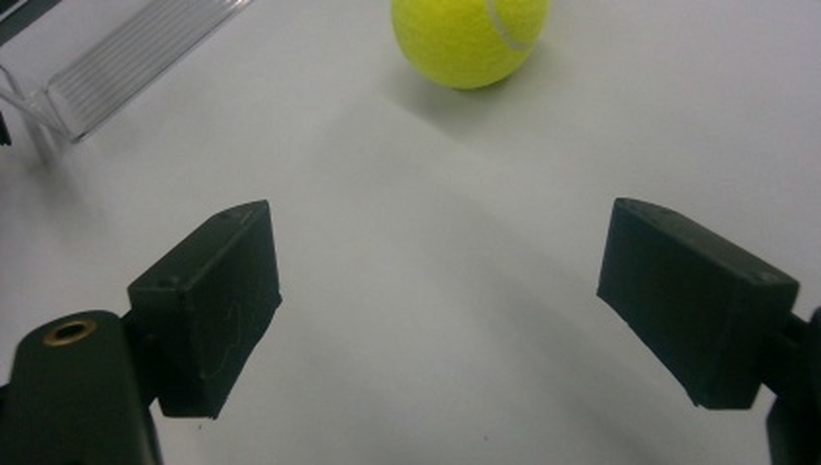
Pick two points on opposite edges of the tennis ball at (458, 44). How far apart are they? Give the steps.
Real size: about 5.7 cm
Edge pixels: (397, 44), (535, 44)
Size in the image = 535 - 397 = 138 px
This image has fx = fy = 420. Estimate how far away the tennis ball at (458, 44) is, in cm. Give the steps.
Distance from the camera = focal length * real size / size in the image = 420 * 5.7 / 138 = 17.3 cm
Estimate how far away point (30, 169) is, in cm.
28.7
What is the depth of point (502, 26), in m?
0.16
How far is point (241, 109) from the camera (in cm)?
25.0
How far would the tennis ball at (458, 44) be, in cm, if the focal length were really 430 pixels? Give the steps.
Distance from the camera = focal length * real size / size in the image = 430 * 5.7 / 138 = 17.8 cm
